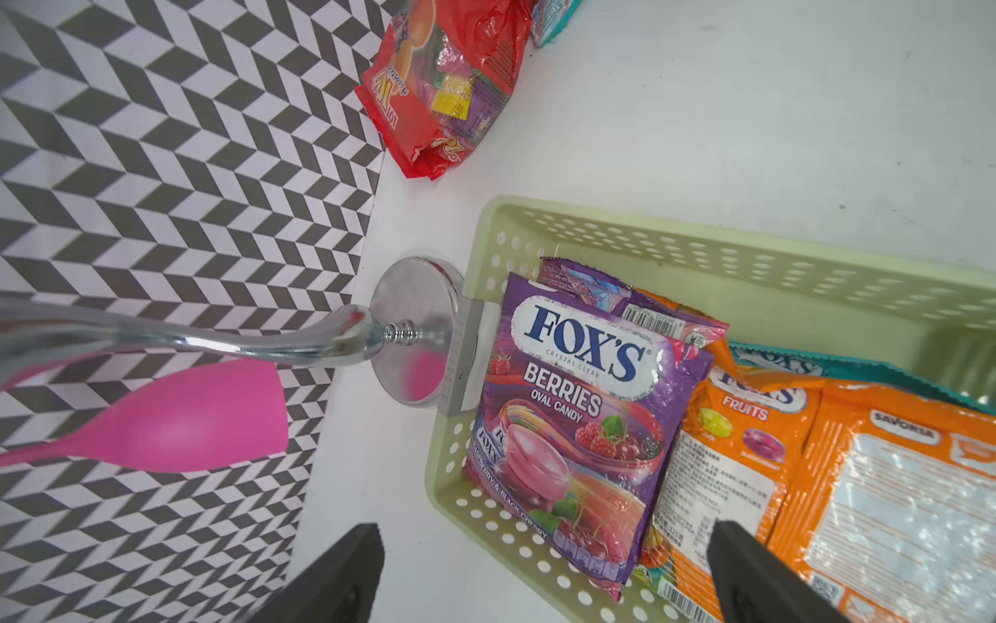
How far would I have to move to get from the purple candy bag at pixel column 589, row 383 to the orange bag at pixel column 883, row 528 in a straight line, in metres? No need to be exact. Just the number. 0.13
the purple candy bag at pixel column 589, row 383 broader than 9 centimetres Yep
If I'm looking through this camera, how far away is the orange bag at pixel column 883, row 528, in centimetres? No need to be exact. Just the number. 14
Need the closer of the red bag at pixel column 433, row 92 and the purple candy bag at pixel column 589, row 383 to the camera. purple candy bag
